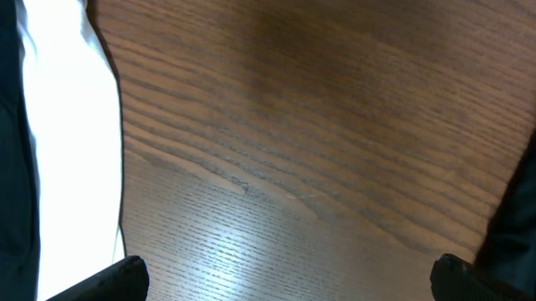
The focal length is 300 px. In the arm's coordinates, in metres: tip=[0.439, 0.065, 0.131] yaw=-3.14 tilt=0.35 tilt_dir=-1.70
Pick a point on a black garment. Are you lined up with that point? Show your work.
Black garment: pixel (14, 214)
Where the gripper would land: (280, 188)
Offset right in the picture ≈ -0.192 m
Offset up in the picture ≈ -0.018 m
Picture right, in the arm's axes = (cos(yaw), sin(yaw)) = (cos(-3.14), sin(-3.14)) = (-1.000, -0.002)
Picture up, in the arm's axes = (-sin(yaw), cos(yaw)) = (0.002, -1.000)
Move = offset right · picture right + offset up · picture up = -0.192 · (-1.000, -0.002) + (-0.018) · (0.002, -1.000) = (0.192, 0.018) m
New position = tip + move = (0.439, 0.065) + (0.192, 0.018) = (0.631, 0.083) m
Length of the move = √(0.192² + 0.018²) = 0.193 m
Lined up (within 0.02 m)? 0.193 ≥ 0.02, so no
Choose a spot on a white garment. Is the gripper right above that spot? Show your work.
White garment: pixel (70, 84)
Where the gripper would land: (280, 188)
Offset right in the picture ≈ -0.149 m
Offset up in the picture ≈ 0.075 m
Picture right, in the arm's axes = (cos(yaw), sin(yaw)) = (cos(-3.14), sin(-3.14)) = (-1.000, -0.002)
Picture up, in the arm's axes = (-sin(yaw), cos(yaw)) = (0.002, -1.000)
Move = offset right · picture right + offset up · picture up = -0.149 · (-1.000, -0.002) + 0.075 · (0.002, -1.000) = (0.149, -0.075) m
New position = tip + move = (0.439, 0.065) + (0.149, -0.075) = (0.588, -0.010) m
Length of the move = √(0.149² + (-0.075)²) = 0.167 m
Lined up (within 0.02 m)? 0.167 ≥ 0.02, so no
